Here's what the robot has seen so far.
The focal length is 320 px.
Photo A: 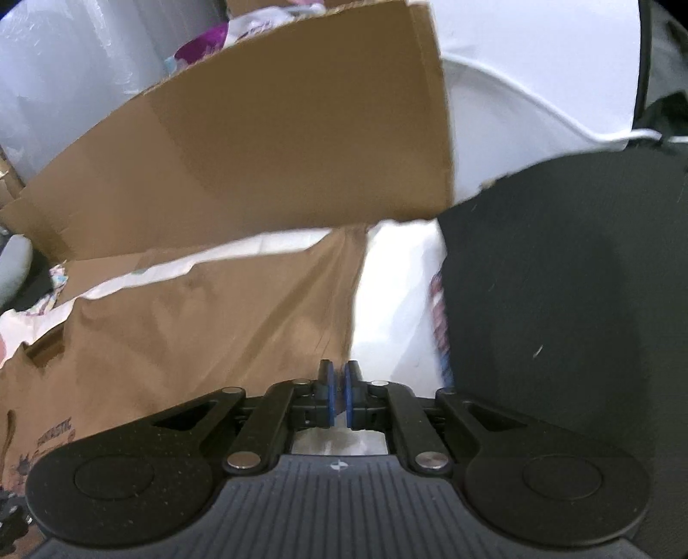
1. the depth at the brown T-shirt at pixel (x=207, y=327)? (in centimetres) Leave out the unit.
25.0
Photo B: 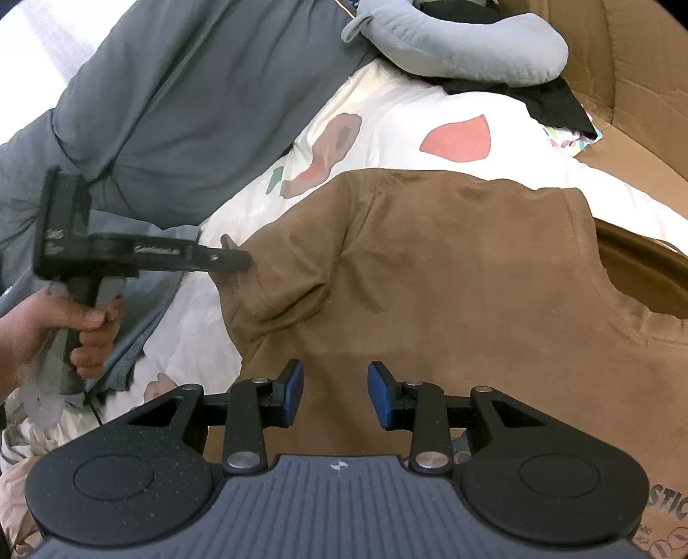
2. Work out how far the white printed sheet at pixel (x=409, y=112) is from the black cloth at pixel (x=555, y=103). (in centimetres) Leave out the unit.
18.9
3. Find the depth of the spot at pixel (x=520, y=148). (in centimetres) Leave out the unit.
24.7
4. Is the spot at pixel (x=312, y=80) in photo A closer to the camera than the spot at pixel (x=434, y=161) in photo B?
yes
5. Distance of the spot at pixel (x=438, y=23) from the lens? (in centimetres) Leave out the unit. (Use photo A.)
14.4
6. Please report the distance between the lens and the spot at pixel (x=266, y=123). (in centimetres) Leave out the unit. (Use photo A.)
20.7
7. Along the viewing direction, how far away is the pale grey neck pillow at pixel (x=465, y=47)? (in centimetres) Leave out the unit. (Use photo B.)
25.4
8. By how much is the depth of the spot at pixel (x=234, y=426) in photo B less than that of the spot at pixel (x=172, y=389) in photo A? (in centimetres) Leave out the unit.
15.4
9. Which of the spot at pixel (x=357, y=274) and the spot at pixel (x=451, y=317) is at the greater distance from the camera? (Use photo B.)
spot at pixel (x=357, y=274)
